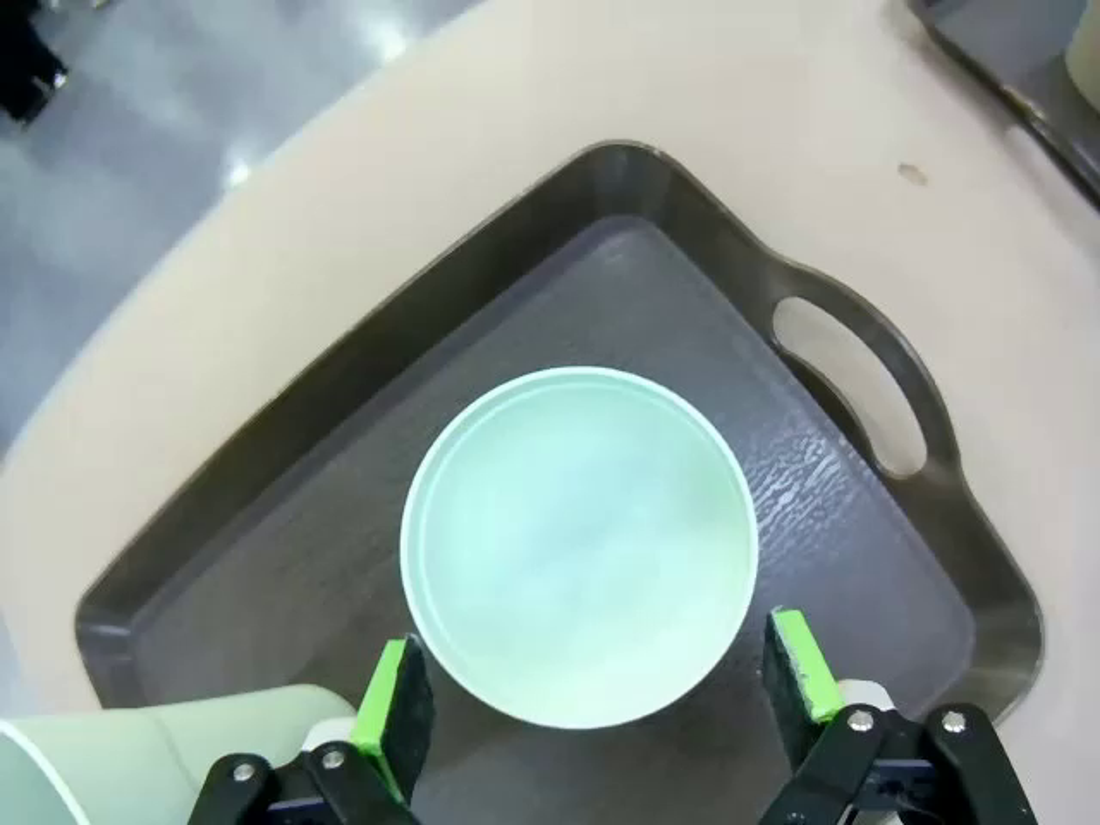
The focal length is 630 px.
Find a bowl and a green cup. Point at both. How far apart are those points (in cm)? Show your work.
Bowl: pixel (580, 540), depth ≈ 23.2 cm
Green cup: pixel (140, 746), depth ≈ 12.7 cm
Difference in the image plane ≈ 12.9 cm
Depth difference = 23.2 - 12.7 = 10.5 cm
Distance = sqrt(difference in the image plane^2 + depth difference^2) = sqrt(12.9^2 + 10.5^2) = 16.6 cm
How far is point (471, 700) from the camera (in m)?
0.238
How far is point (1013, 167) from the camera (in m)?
0.235
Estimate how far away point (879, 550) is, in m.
0.218
